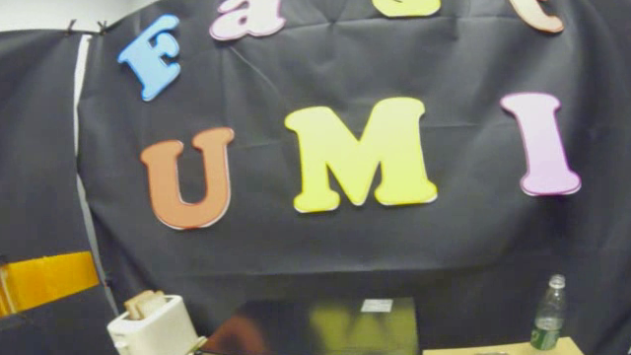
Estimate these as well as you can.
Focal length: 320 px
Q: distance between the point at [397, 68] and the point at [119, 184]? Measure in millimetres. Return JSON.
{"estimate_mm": 877}
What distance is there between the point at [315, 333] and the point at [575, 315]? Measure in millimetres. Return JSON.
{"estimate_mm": 722}
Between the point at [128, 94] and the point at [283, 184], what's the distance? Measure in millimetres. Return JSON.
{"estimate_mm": 652}
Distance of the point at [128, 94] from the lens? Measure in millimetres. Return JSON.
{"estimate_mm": 893}
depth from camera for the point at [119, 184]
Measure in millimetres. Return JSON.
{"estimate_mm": 855}
